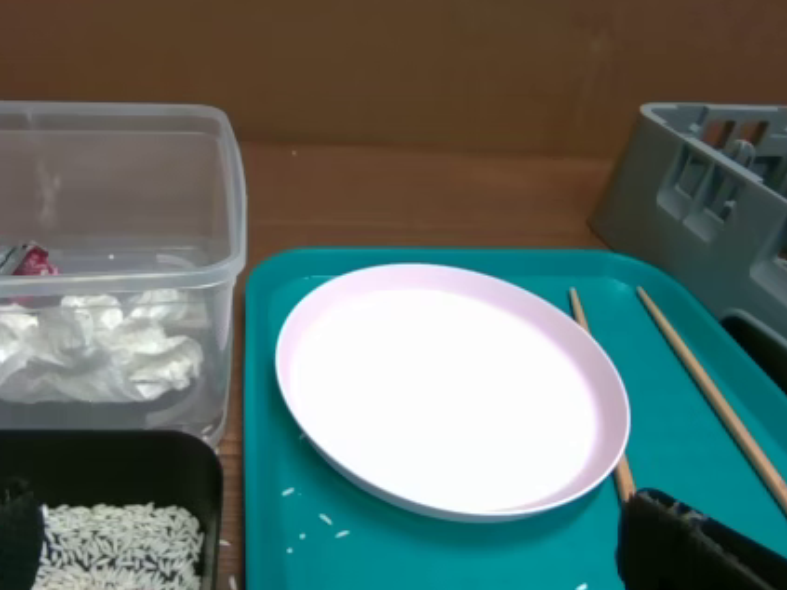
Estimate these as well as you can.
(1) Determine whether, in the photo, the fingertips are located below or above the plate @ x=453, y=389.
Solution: below
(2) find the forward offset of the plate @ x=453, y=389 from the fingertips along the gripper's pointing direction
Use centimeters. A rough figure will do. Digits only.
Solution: 21
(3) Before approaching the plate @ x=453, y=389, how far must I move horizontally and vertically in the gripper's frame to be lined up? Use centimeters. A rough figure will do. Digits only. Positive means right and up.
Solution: 7, -12
